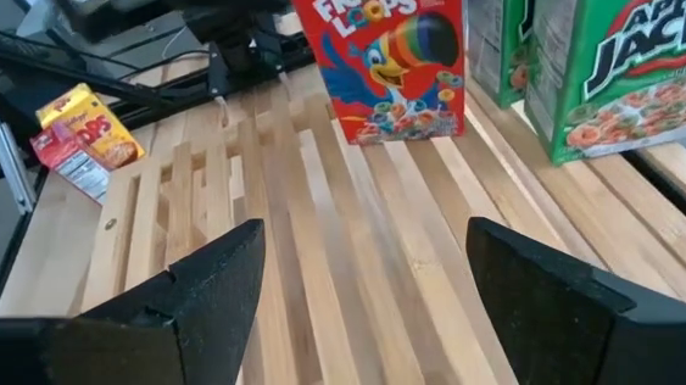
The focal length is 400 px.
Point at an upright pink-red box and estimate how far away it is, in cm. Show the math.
Position in the image: (380, 46)
Endpoints: (311, 45), (463, 45)
Apparent size = 463 - 311 = 152 px
Actual size: about 7.6 cm
Depth = focal length * actual size / apparent size = 400 * 7.6 / 152 = 20.0 cm
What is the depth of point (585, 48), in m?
0.15
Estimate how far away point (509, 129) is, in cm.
23.3
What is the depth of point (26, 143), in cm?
62.5
